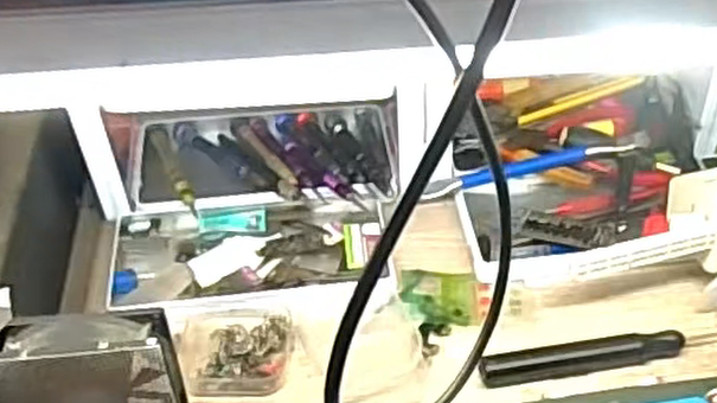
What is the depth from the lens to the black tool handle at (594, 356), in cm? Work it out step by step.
Opposite edges: (480, 374), (685, 342)
Real span parallel to the image plane ≈ 12.2 cm
Span in the image = √((685 - 480)² + (374 - 342)²) = 207 px
Focal length ≈ 840 px
Distance = focal length × real span / span in the image = 840 × 12.2 / 207 = 49.5 cm
